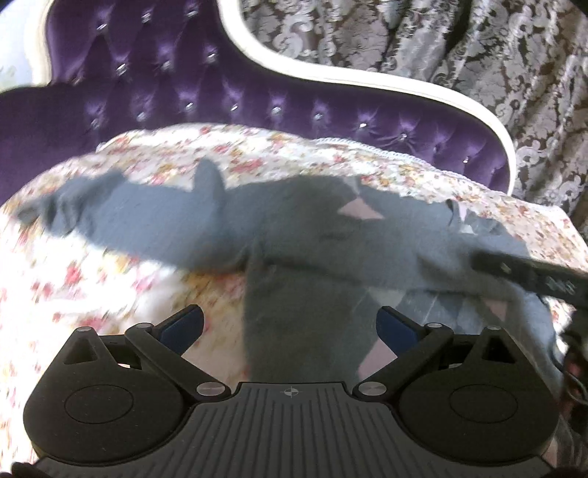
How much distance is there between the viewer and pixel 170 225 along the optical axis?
24.0 cm

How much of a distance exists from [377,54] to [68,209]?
2.037ft

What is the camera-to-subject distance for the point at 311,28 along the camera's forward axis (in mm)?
452

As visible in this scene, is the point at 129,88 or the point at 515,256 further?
the point at 129,88

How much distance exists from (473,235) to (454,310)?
16.8cm

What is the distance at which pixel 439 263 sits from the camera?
267 mm

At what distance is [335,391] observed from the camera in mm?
60

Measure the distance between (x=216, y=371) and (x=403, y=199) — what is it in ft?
1.09

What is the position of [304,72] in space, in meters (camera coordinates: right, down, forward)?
(0.029, -0.366, 0.498)

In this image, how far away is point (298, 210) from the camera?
29.6 centimetres

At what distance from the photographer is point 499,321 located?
0.21m

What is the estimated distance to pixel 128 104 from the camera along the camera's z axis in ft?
1.44

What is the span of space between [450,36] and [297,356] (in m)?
0.66

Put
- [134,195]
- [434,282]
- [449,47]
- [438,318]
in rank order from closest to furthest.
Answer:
1. [438,318]
2. [434,282]
3. [134,195]
4. [449,47]

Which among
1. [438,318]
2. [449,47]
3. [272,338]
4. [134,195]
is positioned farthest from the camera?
[449,47]

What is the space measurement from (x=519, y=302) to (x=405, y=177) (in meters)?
0.29

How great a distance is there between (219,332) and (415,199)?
12.99 inches

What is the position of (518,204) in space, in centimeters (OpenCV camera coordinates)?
(56.8, -9.8, 49.5)

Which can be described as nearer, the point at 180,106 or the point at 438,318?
the point at 438,318

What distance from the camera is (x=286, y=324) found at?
19.1cm

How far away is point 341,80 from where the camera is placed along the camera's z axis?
19.66 inches

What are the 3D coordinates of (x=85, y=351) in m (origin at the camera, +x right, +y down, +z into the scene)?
(-0.071, 0.037, 0.069)

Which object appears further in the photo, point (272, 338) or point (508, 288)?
point (508, 288)
